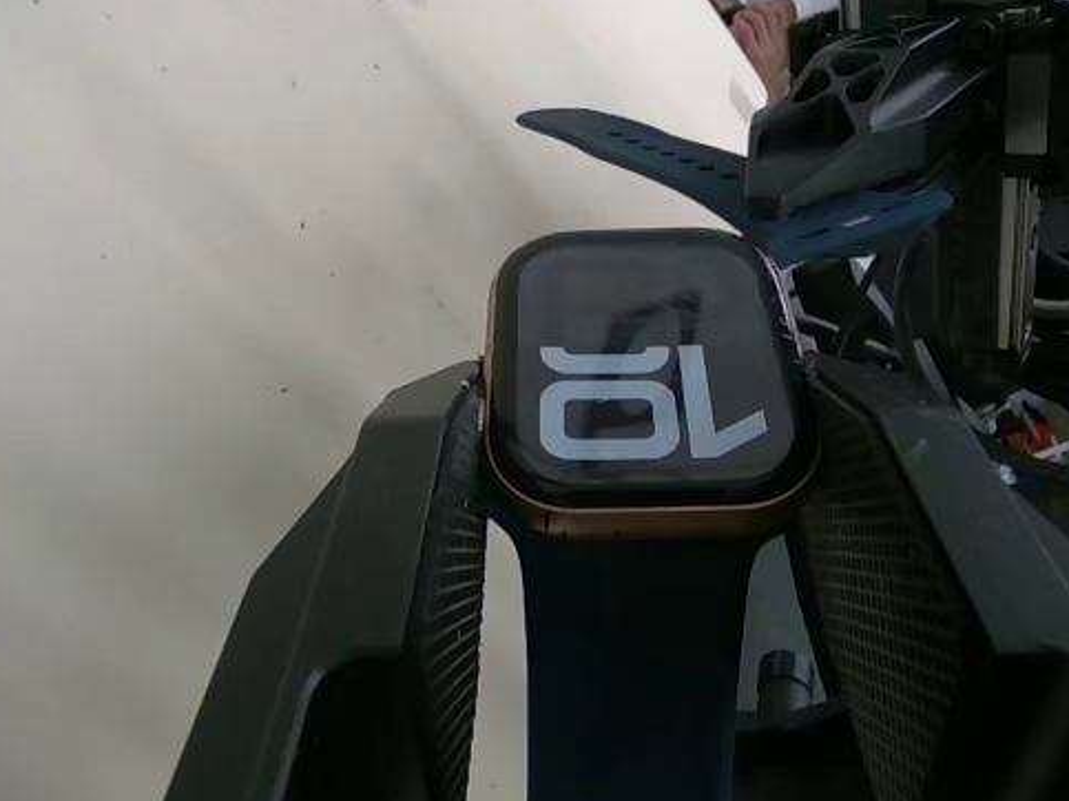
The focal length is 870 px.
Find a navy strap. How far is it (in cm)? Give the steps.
Location: (631, 620)
Edges: (529, 685), (734, 700)
Apparent size = sqrt((734 - 529)^2 + (700 - 685)^2) = 206 px
True size ≈ 2.1 cm
Distance from the camera = focal length * true size / apparent size = 870 * 2.1 / 206 = 8.9 cm
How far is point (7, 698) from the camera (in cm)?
11.4
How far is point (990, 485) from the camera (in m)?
0.066
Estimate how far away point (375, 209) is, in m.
0.220
